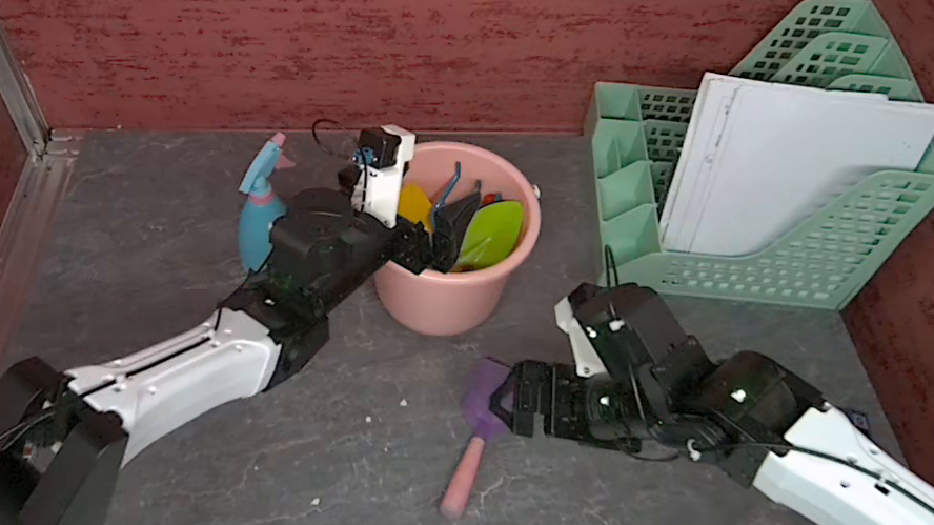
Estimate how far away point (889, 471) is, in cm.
48.2
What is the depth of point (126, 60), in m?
1.158
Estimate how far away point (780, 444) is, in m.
0.501
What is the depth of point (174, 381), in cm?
53.5
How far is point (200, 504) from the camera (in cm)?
86.3
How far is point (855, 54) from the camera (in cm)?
99.4
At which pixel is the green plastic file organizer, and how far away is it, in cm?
(833, 236), 92.8 cm
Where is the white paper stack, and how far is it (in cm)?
(748, 149), 92.8 cm
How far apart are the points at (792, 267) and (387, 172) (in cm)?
61.3
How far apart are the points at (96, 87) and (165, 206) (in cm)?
23.3
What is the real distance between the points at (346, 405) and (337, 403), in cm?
1.3
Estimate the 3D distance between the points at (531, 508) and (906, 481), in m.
0.453
